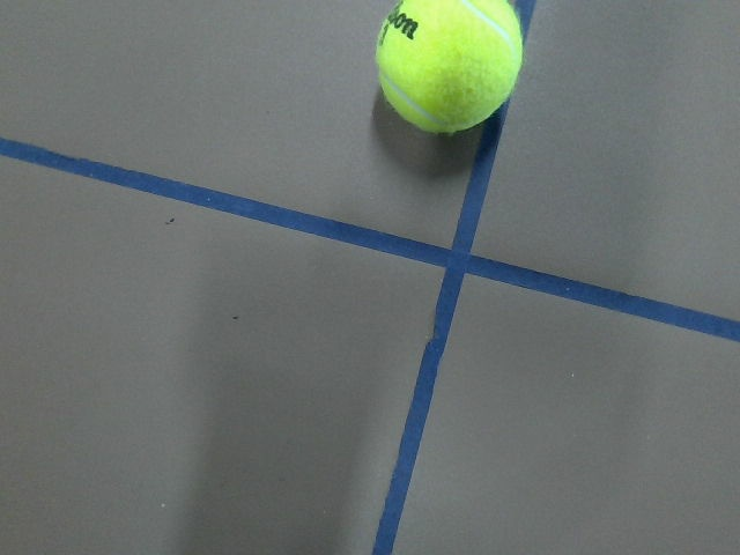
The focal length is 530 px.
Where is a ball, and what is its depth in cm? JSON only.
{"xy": [448, 57], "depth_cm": 22.8}
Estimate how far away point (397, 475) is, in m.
0.29
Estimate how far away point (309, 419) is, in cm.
29.2
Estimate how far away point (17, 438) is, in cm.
30.6
